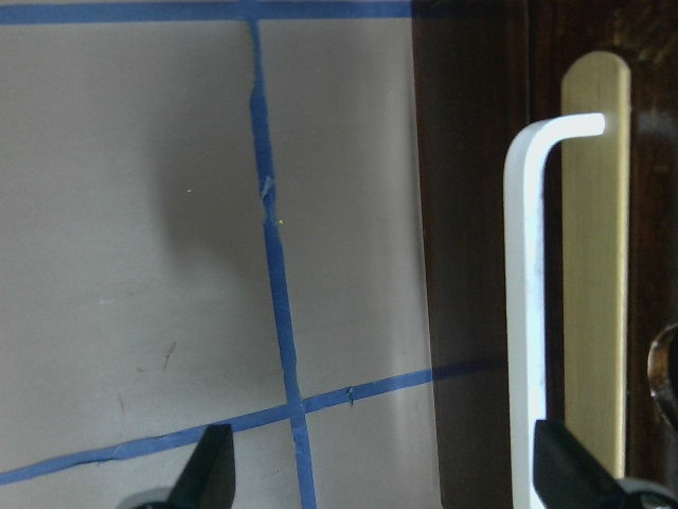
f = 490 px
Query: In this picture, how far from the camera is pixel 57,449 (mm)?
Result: Roughly 282 millimeters.
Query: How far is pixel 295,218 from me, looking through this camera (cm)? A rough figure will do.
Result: 30 centimeters, roughly.
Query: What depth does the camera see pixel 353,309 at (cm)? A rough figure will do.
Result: I'd say 32 centimeters.
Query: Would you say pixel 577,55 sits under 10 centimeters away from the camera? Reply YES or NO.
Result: NO
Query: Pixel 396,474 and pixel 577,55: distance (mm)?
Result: Best guess: 287 millimeters.
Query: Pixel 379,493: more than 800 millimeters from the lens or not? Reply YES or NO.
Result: NO
